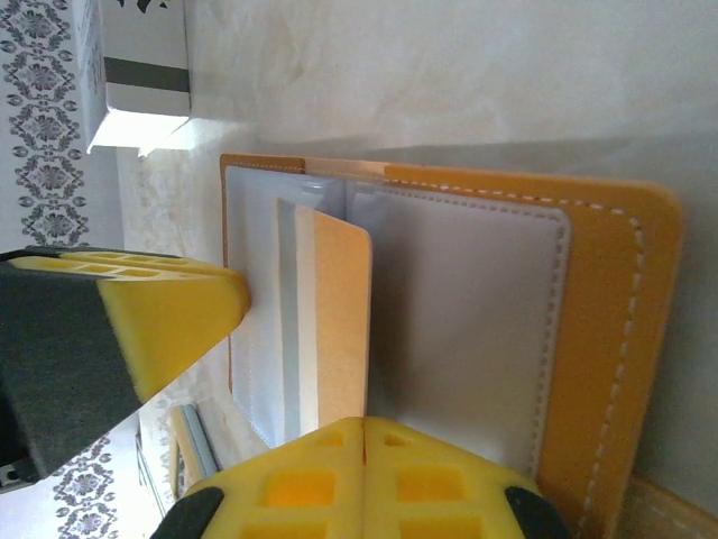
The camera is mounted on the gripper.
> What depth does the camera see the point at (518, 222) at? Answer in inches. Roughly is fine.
3
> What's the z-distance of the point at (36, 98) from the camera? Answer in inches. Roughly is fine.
21
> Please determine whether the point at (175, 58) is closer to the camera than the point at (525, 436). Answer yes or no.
No.
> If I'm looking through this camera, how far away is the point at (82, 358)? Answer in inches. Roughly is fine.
4
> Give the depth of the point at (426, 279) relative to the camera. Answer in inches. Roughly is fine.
3
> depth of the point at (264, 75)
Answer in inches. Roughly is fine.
6
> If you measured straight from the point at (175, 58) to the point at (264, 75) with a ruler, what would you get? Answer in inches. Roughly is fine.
4
